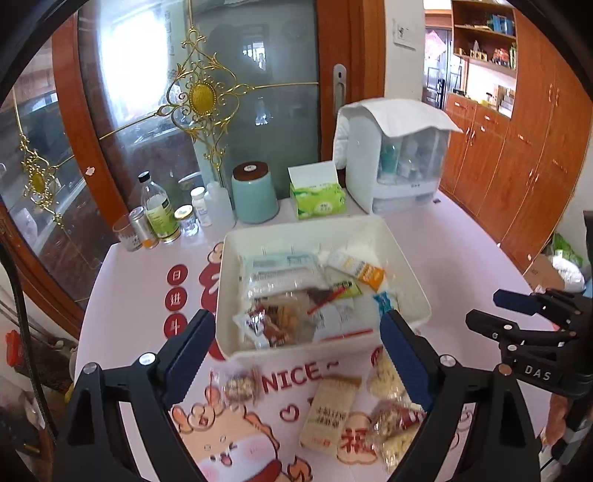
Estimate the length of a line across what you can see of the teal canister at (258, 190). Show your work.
Physical size ≈ 9.9 cm
Edge pixels: (233, 196), (274, 188)
Size in the image = √((274 - 233)² + (196 - 188)²) = 42 px
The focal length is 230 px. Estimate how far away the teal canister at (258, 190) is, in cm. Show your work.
Depth = focal length × physical size / size in the image = 230 × 9.9 / 42 = 54.2 cm
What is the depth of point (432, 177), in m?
0.502
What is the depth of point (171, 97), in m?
0.385
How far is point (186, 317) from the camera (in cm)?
39.3
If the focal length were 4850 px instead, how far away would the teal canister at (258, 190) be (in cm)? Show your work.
Depth = focal length × physical size / size in the image = 4850 × 9.9 / 42 = 1143.2 cm
